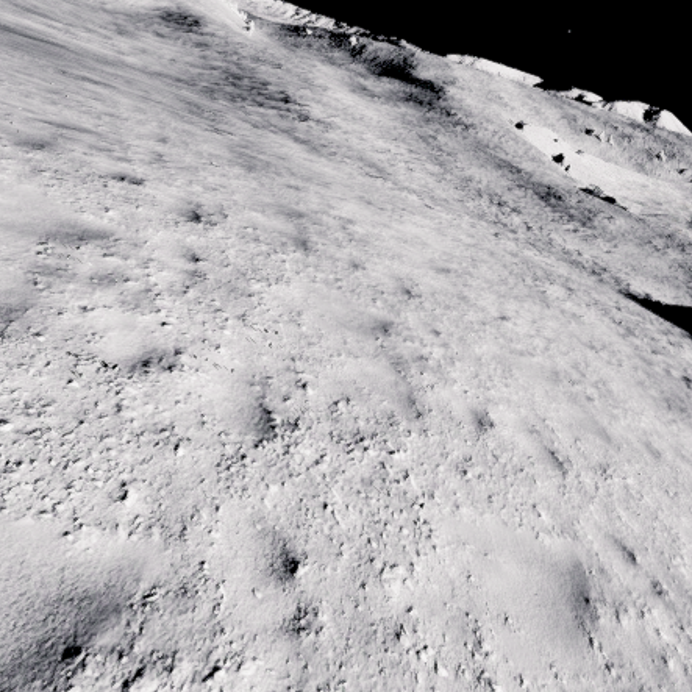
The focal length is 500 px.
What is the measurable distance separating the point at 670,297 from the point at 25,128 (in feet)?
146

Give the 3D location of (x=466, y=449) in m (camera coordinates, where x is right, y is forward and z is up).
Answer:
(1.31, 5.68, -1.16)

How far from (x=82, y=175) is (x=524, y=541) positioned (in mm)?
6627

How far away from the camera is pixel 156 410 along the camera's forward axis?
369 centimetres

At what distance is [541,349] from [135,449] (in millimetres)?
9429

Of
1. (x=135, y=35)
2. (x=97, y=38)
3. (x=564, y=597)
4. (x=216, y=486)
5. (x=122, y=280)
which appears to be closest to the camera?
(x=216, y=486)

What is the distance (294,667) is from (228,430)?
6.00 ft

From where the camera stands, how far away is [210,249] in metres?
6.55

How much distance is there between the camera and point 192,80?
4111 cm

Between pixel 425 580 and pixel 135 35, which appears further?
pixel 135 35

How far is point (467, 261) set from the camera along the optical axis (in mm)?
15435

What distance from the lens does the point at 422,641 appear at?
3224 mm

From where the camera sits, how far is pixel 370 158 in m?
35.3

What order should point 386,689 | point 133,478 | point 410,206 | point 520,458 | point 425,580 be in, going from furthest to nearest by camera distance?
point 410,206 → point 520,458 → point 425,580 → point 133,478 → point 386,689

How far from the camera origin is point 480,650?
341 cm

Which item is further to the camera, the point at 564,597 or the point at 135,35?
the point at 135,35

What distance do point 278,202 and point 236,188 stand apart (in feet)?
3.54

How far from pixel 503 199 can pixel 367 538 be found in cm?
5624

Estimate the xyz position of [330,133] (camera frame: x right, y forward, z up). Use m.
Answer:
(-1.38, 39.05, 15.97)

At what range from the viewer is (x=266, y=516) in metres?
3.41

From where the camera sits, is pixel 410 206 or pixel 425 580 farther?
pixel 410 206

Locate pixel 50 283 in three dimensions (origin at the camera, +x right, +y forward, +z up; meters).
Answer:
(-2.61, 4.19, 0.55)

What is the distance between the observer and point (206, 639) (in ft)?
8.21
